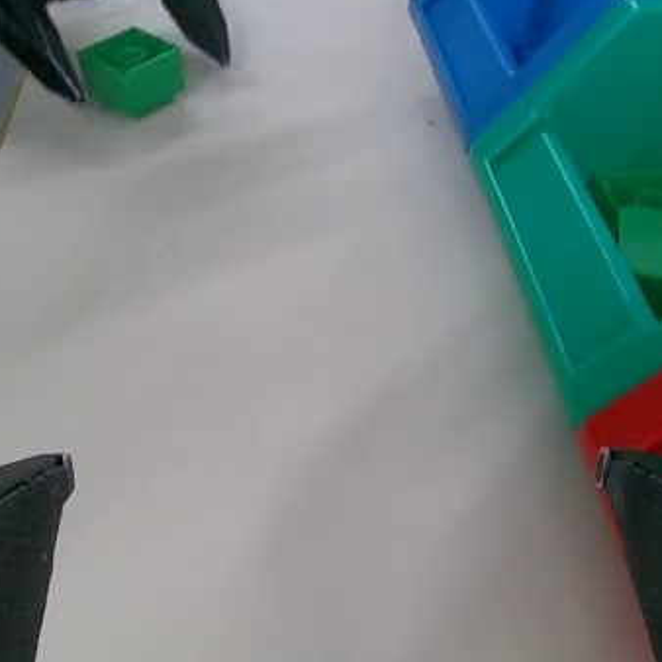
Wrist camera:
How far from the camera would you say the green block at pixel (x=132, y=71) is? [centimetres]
Close to 32.2 centimetres.

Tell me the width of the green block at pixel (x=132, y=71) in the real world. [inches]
Somewhere near 1.7 inches.

